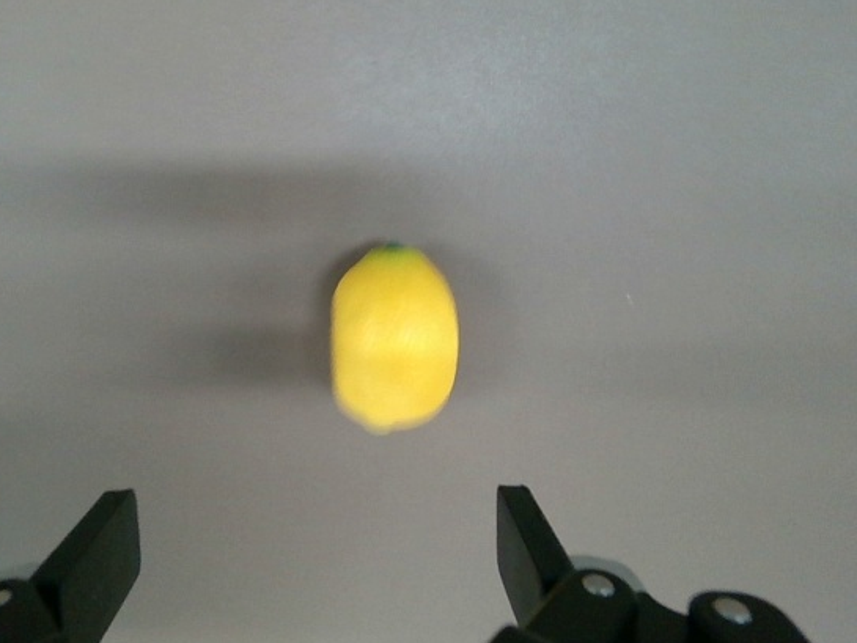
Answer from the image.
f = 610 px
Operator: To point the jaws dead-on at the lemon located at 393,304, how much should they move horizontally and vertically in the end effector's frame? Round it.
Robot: 3 centimeters right, 3 centimeters up
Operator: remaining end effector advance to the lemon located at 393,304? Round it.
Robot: About 11 centimeters
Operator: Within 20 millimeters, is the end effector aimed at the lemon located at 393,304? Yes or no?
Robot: No
